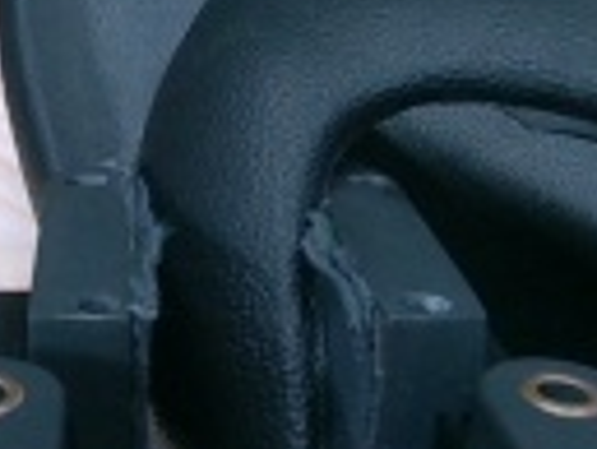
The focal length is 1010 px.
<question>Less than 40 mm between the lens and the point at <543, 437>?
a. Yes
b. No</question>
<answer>b.</answer>
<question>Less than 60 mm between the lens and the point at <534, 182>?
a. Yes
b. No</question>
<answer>b.</answer>
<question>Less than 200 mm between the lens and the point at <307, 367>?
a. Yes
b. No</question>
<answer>a.</answer>
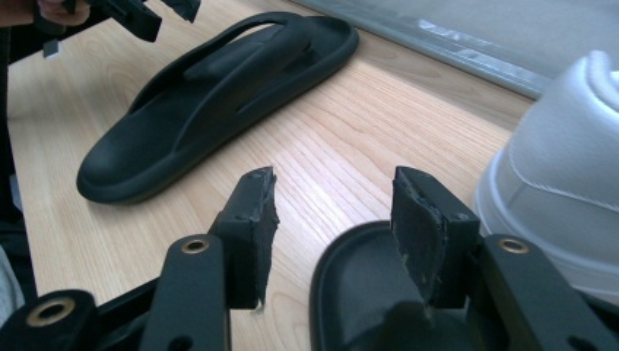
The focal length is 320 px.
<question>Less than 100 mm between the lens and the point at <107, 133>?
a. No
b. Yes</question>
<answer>a.</answer>
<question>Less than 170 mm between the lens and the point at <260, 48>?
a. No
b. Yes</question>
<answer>a.</answer>
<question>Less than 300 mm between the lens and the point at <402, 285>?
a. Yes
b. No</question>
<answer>a.</answer>
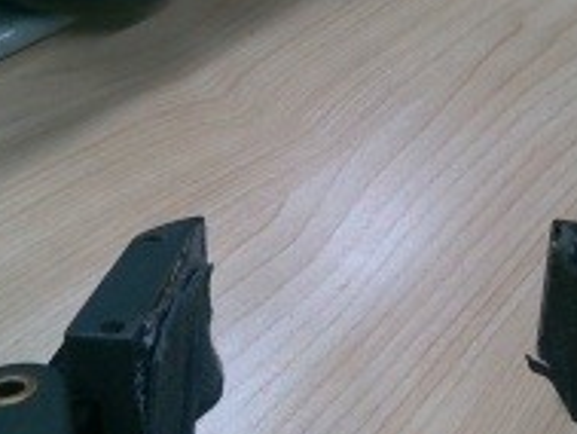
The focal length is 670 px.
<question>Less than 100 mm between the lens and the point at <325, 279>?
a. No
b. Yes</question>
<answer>a.</answer>
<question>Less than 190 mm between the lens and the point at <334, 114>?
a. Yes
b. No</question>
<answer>b.</answer>
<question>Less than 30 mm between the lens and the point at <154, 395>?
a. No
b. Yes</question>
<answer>a.</answer>
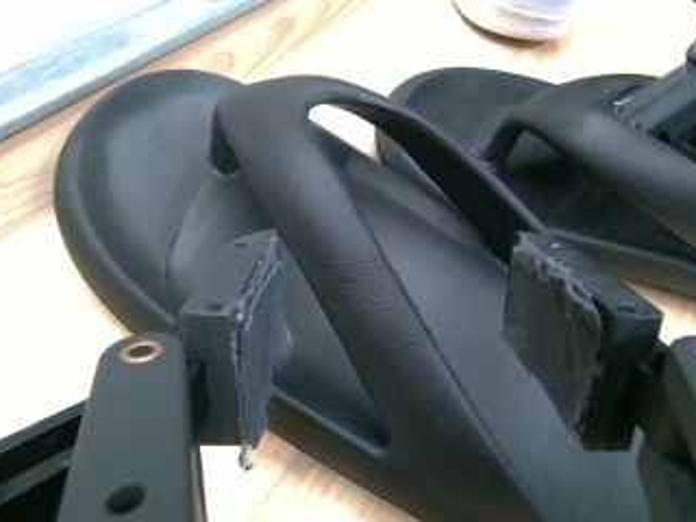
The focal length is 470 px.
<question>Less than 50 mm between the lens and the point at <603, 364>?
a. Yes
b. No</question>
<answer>b.</answer>
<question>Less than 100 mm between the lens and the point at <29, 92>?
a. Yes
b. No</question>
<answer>b.</answer>
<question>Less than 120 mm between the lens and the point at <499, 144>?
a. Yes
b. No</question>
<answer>b.</answer>
